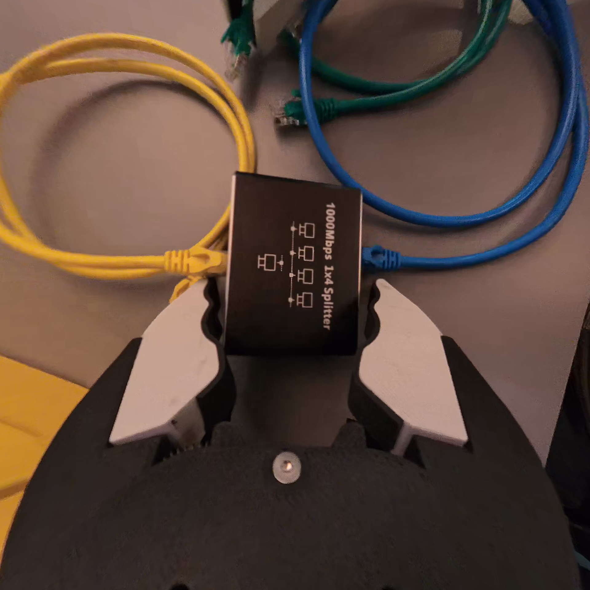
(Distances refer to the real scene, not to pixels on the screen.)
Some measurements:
I'm wondering how far the spot at pixel x=2, y=382 is from the spot at pixel x=186, y=257. 10.9 centimeters
I'm wondering how far the spot at pixel x=197, y=242 is from the spot at pixel x=316, y=419. 12.6 centimeters
I'm wondering how far the spot at pixel x=529, y=104 is from the spot at pixel x=529, y=57. 3.1 centimeters
When you look at this photo, can you tell me which of the two, the spot at pixel x=186, y=257 or the spot at pixel x=529, y=104, is positioned farther away from the camera that took it? The spot at pixel x=529, y=104
What's the distance to the spot at pixel x=12, y=283 from the camera position? 15.1 centimeters
Tell me how far into the scene the spot at pixel x=529, y=57 sits, measured from the camera. 15.2 centimeters
Say the depth of the spot at pixel x=316, y=419. 14.1 centimeters
Work out how far the spot at pixel x=2, y=382 is from the camera's viewpoint. 12.0 centimeters
